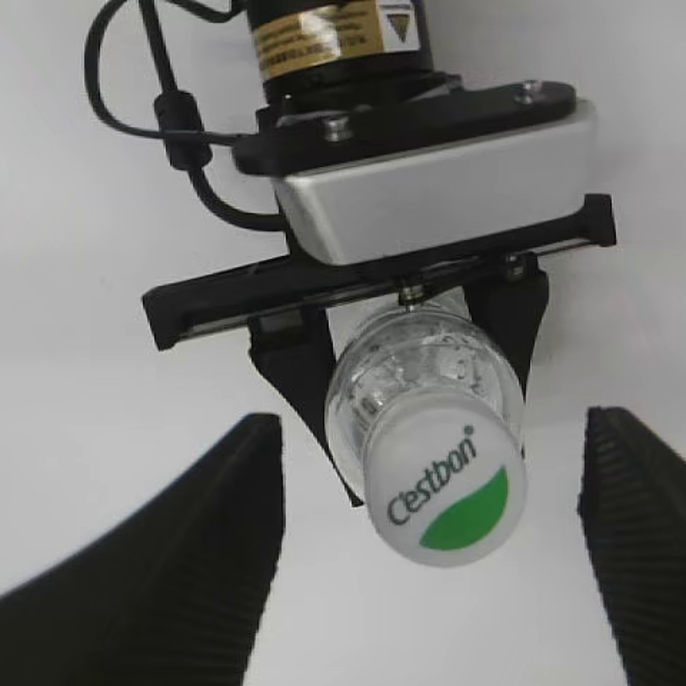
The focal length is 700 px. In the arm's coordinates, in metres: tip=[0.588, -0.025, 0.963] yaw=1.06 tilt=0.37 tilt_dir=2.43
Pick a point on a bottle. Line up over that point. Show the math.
Bottle: at (423, 396)
Spot straight below the gripper: (431, 445)
Offset right in the picture ~ -0.001 m
Offset up in the picture ~ 0.008 m
Picture right, in the arm's axes = (cos(yaw), sin(yaw)) = (cos(1.06), sin(1.06)) = (0.489, 0.872)
Picture up, in the arm's axes = (-sin(yaw), cos(yaw)) = (-0.872, 0.489)
Move = offset right * picture right + offset up * picture up = -0.001 * (0.489, 0.872) + 0.008 * (-0.872, 0.489) = (-0.007, 0.003) m
Target = tip + move = (0.588, -0.025) + (-0.007, 0.003) = (0.581, -0.022) m
Distance to move = sqrt((-0.007)**2 + 0.003**2) = 0.008 m
Already lined up (within 0.02 m)? 0.008 < 0.02, so yes
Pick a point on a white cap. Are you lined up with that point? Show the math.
White cap: at (446, 479)
Spot straight below the gripper: (431, 445)
Offset right in the picture ~ 0.003 m
Offset up in the picture ~ -0.007 m
Picture right, in the arm's axes = (cos(yaw), sin(yaw)) = (cos(1.06), sin(1.06)) = (0.489, 0.872)
Picture up, in the arm's axes = (-sin(yaw), cos(yaw)) = (-0.872, 0.489)
Move = offset right * picture right + offset up * picture up = 0.003 * (0.489, 0.872) + (-0.007) * (-0.872, 0.489) = (0.008, -0.001) m
Target = tip + move = (0.588, -0.025) + (0.008, -0.001) = (0.596, -0.026) m
Distance to move = sqrt(0.008**2 + (-0.001)**2) = 0.008 m
Lined up (within 0.02 m)? 0.008 < 0.02, so yes
